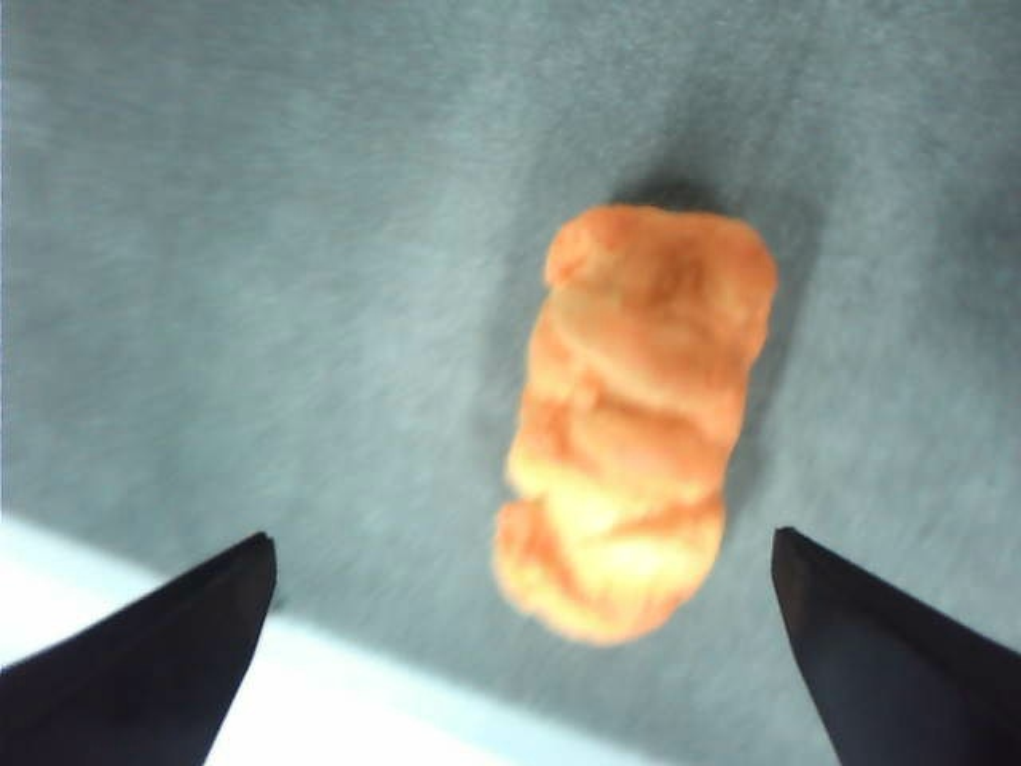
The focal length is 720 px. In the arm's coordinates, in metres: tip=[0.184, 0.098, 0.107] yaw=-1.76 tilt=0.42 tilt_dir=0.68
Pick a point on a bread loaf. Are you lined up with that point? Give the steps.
Bread loaf: at (637, 418)
Where the gripper would land: (591, 487)
Offset right in the picture ≈ 0.010 m
Offset up in the picture ≈ 0.016 m
Picture right, in the arm's axes = (cos(yaw), sin(yaw)) = (cos(-1.76), sin(-1.76)) = (-0.188, -0.982)
Picture up, in the arm's axes = (-sin(yaw), cos(yaw)) = (0.982, -0.188)
Move = offset right × picture right + offset up × picture up = 0.010 × (-0.188, -0.982) + 0.016 × (0.982, -0.188) = (0.014, -0.013) m
Target = tip + move = (0.184, 0.098) + (0.014, -0.013) = (0.198, 0.085) m
Distance to move = √(0.014² + (-0.013)²) = 0.019 m
Lined up (within 0.02 m)? 0.019 < 0.02, so yes
